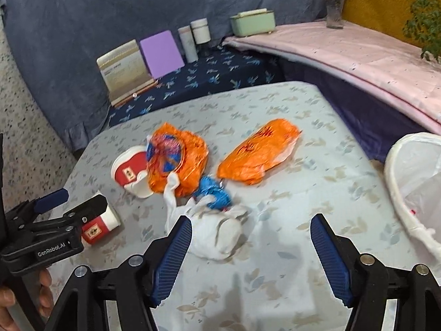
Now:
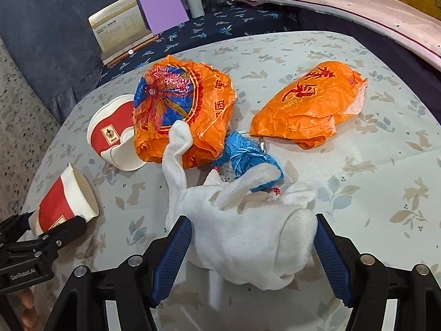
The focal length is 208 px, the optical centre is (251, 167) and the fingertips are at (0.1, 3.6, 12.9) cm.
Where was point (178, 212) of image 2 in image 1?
[171, 219]
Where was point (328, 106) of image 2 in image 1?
[260, 158]
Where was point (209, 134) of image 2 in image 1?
[190, 178]
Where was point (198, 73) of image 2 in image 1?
[184, 138]
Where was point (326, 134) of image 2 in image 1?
[257, 177]
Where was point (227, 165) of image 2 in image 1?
[199, 195]
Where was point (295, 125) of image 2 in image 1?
[238, 172]
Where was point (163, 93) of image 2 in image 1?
[163, 151]
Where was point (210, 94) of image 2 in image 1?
[191, 151]
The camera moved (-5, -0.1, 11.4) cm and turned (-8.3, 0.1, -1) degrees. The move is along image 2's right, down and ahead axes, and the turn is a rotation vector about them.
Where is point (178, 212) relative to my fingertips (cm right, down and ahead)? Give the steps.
In image 1: (171, 219)
Lens distortion: too large to triangulate
Depth ≈ 11.9 cm
Right of the camera ≈ -4.4 cm
Down from the camera ≈ 2.8 cm
Offset = (right, down, depth) − fingertips = (-4.4, 2.8, 11.9) − (0.1, 3.6, 12.9) = (-4.5, -0.8, -1.0) cm
Between the fingers? maybe
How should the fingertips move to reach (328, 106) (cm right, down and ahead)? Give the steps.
In image 1: (260, 158)
Lens distortion: too large to triangulate
Depth ≈ 15.4 cm
Right of the camera ≈ 6.2 cm
Down from the camera ≈ -4.9 cm
Offset = (right, down, depth) − fingertips = (6.2, -4.9, 15.4) − (0.1, 3.6, 12.9) = (6.1, -8.5, 2.5) cm
Between the fingers? no
